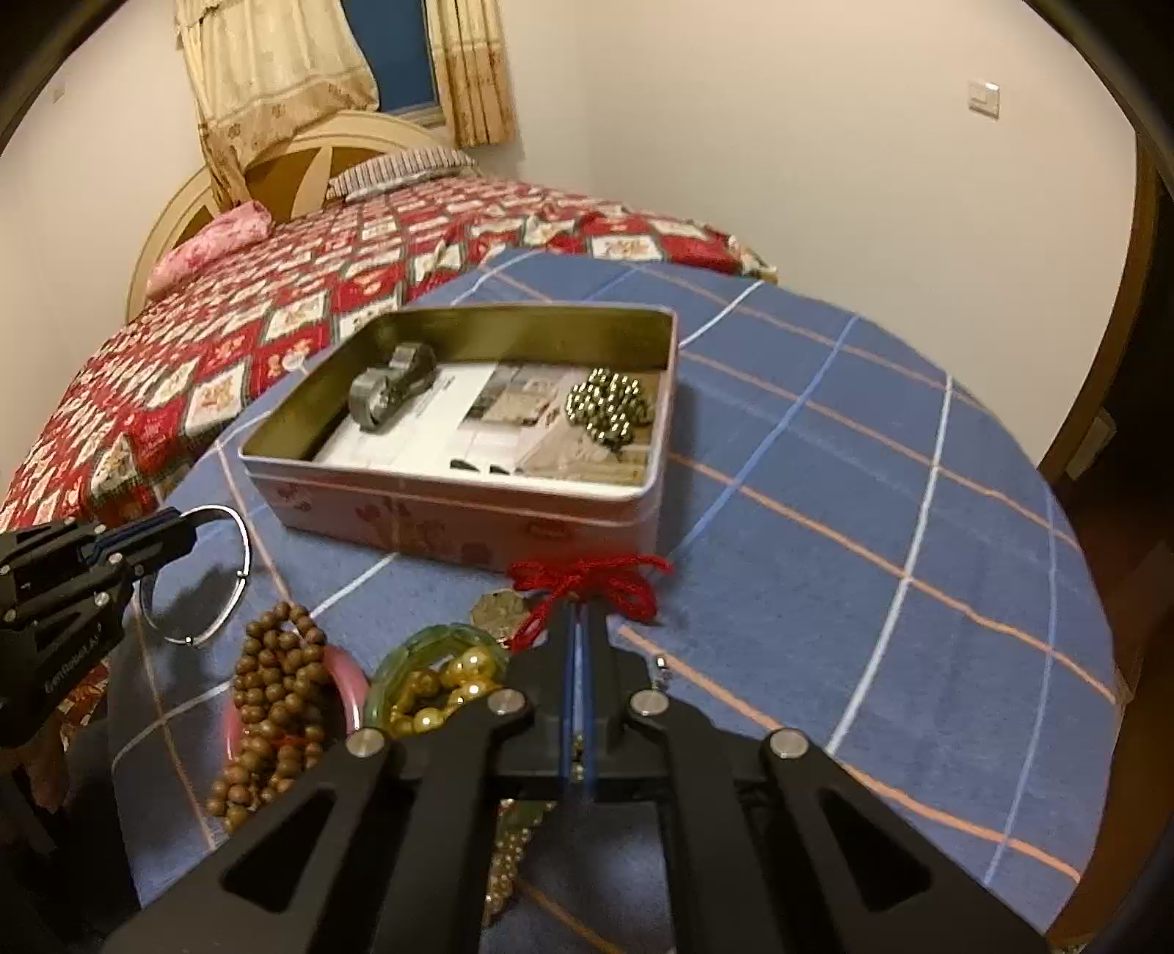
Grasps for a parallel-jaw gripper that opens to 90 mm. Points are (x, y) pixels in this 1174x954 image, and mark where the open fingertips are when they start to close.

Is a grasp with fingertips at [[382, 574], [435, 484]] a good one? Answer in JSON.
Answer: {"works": true}

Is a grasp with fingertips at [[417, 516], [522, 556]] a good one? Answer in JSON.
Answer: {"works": false, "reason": "too_narrow"}

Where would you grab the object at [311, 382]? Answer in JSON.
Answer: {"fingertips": [[614, 418], [721, 425]]}

